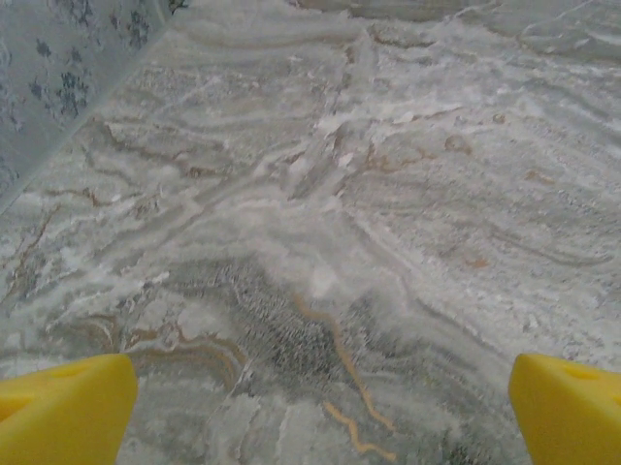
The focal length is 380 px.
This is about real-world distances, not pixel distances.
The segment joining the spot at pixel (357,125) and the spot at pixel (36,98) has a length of 26 centimetres.
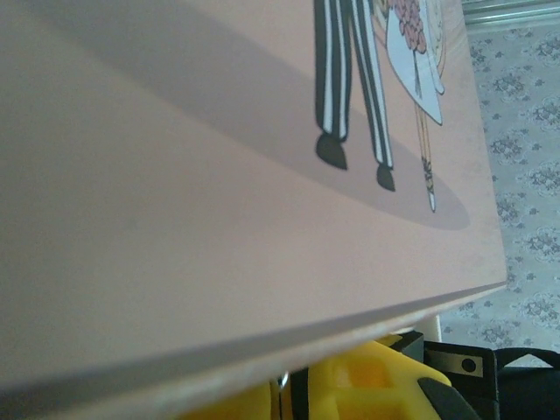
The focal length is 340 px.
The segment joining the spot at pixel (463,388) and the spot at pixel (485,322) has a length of 57 centimetres.
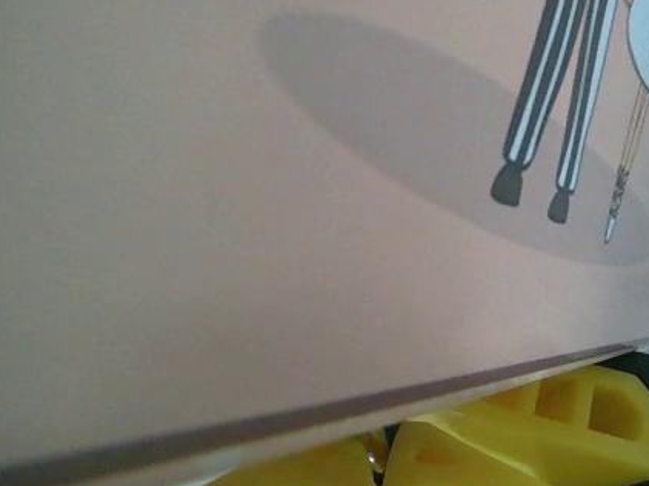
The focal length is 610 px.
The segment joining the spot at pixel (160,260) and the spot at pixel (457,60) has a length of 4 centimetres.
